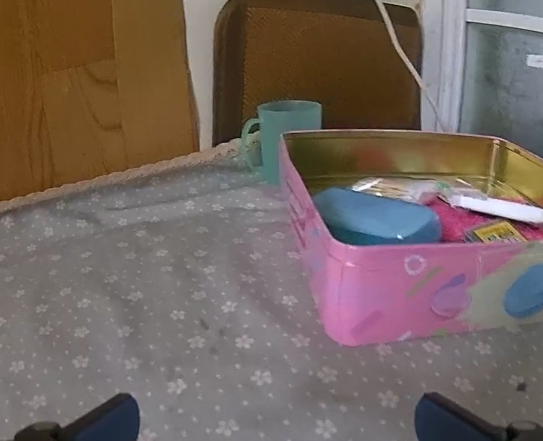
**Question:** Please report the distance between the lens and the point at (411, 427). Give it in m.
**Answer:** 0.207

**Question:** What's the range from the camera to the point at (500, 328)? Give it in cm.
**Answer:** 27.4

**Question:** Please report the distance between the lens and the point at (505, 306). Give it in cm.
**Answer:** 26.7

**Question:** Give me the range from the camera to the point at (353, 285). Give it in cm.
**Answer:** 25.2

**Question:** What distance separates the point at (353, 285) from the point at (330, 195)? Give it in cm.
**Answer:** 15.8

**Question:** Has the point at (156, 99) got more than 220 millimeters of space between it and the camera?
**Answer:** Yes.

